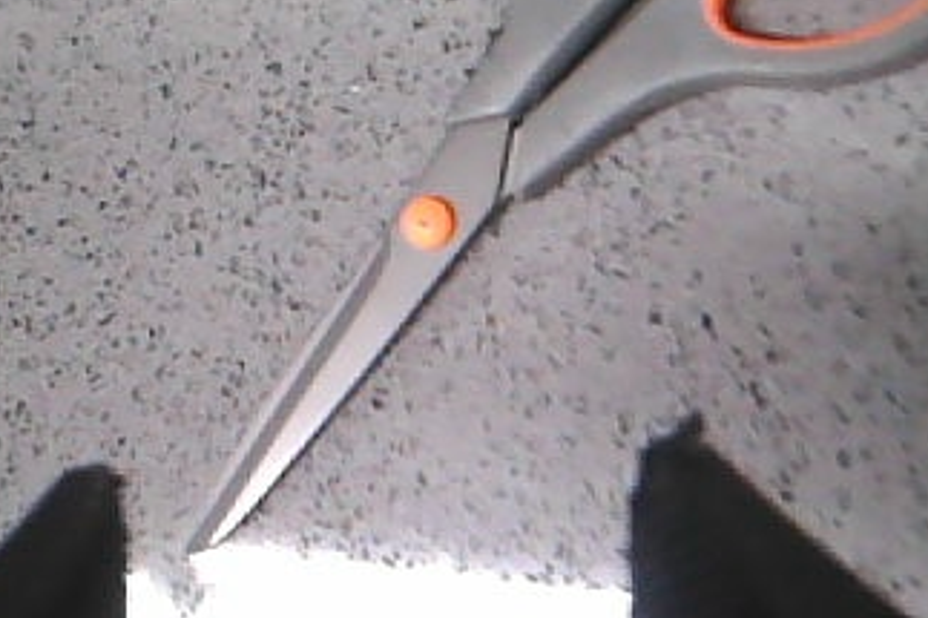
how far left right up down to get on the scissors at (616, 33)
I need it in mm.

43 mm right; 6 mm up.

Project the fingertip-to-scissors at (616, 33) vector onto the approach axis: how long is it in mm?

149 mm.

